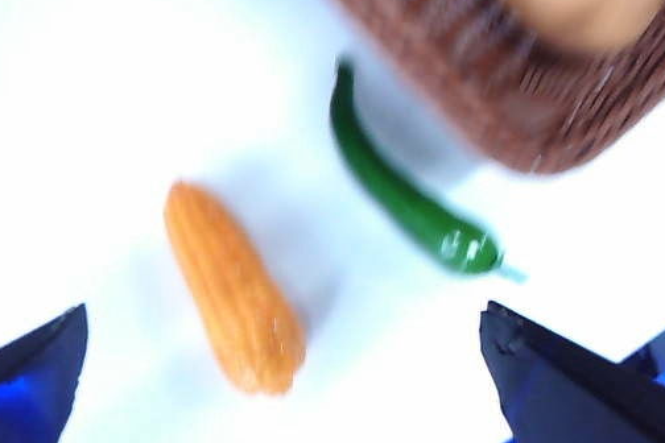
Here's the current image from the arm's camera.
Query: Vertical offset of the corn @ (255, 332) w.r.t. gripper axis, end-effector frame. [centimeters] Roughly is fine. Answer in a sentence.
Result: Jog 10 cm down.
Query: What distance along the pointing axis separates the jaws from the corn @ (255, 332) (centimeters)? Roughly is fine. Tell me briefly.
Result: Estimated 15 cm.
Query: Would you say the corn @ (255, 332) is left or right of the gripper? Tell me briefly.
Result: Should be left.
